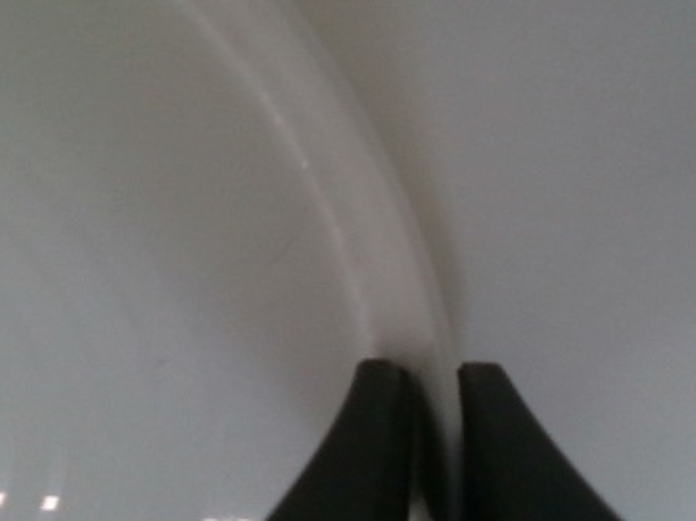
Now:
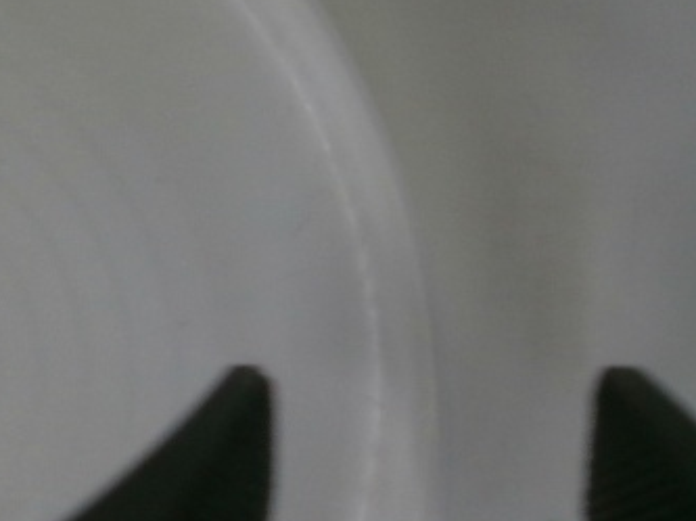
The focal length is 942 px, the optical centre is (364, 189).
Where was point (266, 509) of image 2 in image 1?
on the gripper
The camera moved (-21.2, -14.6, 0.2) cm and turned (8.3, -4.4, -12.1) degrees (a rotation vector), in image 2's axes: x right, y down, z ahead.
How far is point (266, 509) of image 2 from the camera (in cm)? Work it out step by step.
Same point in image 1: it moves with the camera, so can't triangulate
Depth by eye ≈ 11.4 cm
